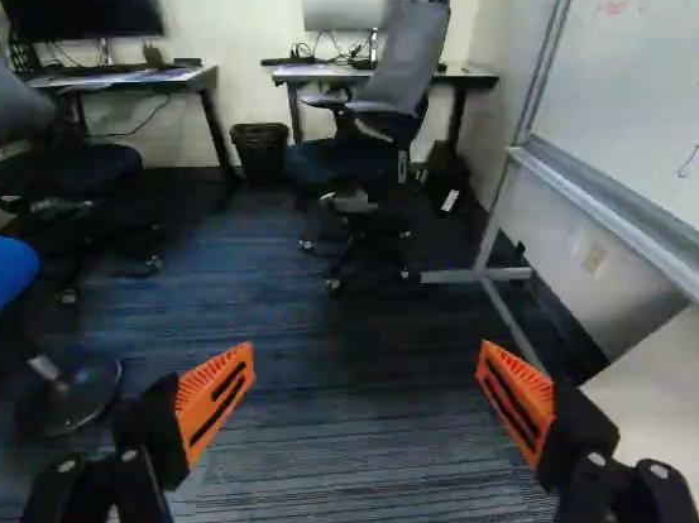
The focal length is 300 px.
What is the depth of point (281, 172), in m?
2.217
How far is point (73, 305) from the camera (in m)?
1.329
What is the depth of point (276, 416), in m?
0.988
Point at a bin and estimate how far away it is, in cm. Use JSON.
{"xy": [261, 154], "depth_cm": 205.3}
